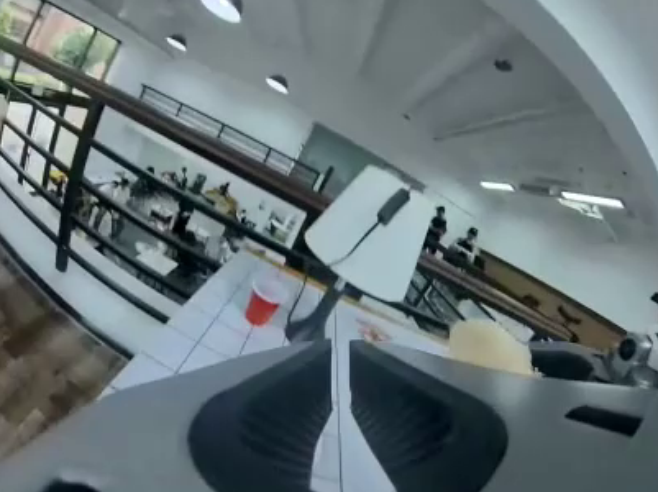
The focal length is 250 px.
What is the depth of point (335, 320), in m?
0.629
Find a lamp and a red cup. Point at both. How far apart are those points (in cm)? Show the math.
Lamp: pixel (368, 236), depth ≈ 36.6 cm
Red cup: pixel (266, 294), depth ≈ 44.4 cm
Difference across the image ≈ 21.2 cm
Depth difference = 44.4 − 36.6 = 7.8 cm
Straight-line distance = √(difference across the image² + depth difference²) = √(21.2² + 7.8²) = 22.6 cm
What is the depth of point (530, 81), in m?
2.625
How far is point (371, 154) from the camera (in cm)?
586.5
